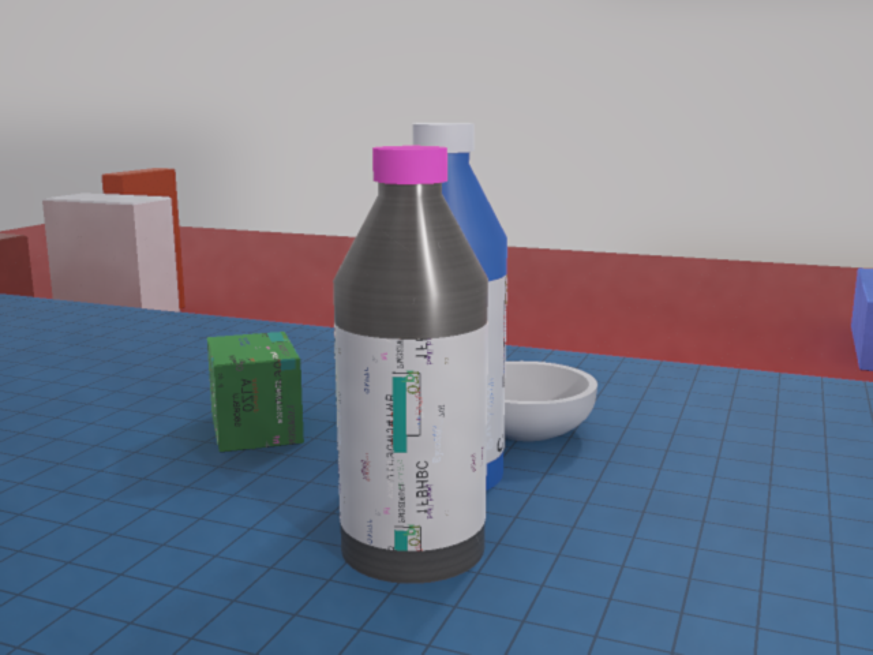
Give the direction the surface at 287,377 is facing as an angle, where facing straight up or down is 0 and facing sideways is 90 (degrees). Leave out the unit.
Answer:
90
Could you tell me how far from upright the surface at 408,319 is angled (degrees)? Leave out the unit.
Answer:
0
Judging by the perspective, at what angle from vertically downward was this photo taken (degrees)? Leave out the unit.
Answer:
76
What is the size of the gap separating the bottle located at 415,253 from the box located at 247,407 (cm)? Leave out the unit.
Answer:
10.8
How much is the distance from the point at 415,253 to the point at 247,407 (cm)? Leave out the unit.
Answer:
20.3
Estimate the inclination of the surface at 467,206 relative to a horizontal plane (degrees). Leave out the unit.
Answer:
62
